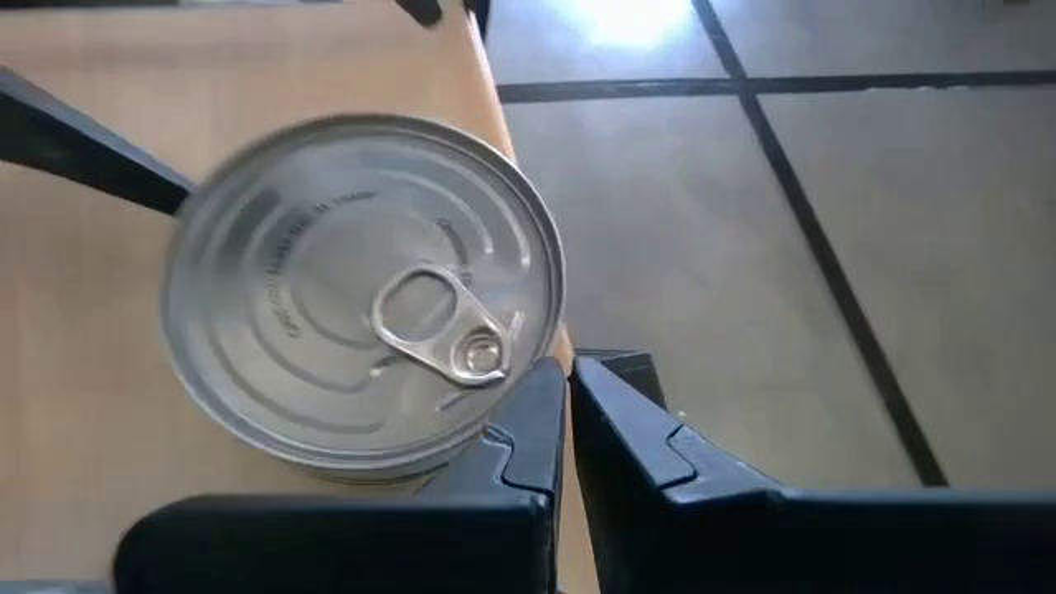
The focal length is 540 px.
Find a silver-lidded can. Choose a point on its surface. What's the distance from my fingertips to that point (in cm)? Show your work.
Where the fingertips would meet: at (581, 389), depth ≈ 10.9 cm
Silver-lidded can: at (365, 287), depth ≈ 12.2 cm
Forward = object depth − fingertip depth = 12.2 − 10.9 = 1.3 cm
Right of the fingertips ≈ -4.8 cm
Down from the fingertips ≈ -2.1 cm
Straight-line distance = √(forward² + right² + down²) = √(1.3² + (-4.8)² + (-2.1)²) = 5.4 cm
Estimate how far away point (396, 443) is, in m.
0.110
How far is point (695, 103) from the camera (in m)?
1.654
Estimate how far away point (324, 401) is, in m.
0.113
